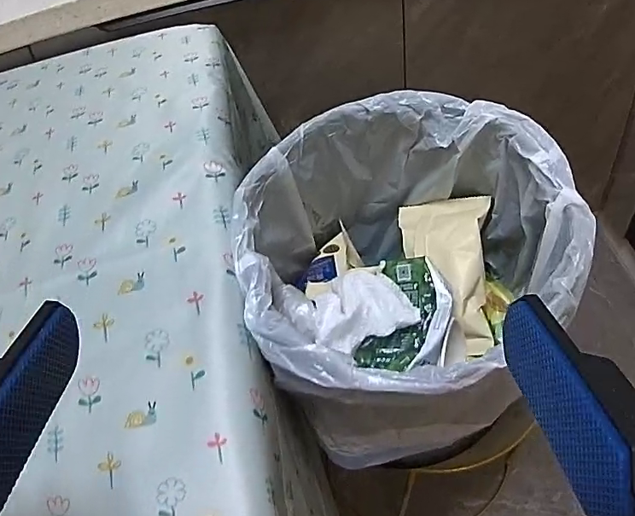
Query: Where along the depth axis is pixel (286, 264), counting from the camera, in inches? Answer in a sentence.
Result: Relative to the camera, pixel (286, 264) sits at a depth of 18.9 in.
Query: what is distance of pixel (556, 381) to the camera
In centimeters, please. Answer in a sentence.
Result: Pixel (556, 381) lies at roughly 9.4 cm from the camera.
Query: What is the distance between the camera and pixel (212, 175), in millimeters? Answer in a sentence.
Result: From the lens, pixel (212, 175) is about 403 mm away.
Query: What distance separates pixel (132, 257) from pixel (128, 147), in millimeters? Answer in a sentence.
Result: Between pixel (132, 257) and pixel (128, 147), the distance is 131 mm.
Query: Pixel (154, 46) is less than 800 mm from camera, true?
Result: yes
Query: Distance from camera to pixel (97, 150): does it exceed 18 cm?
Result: yes
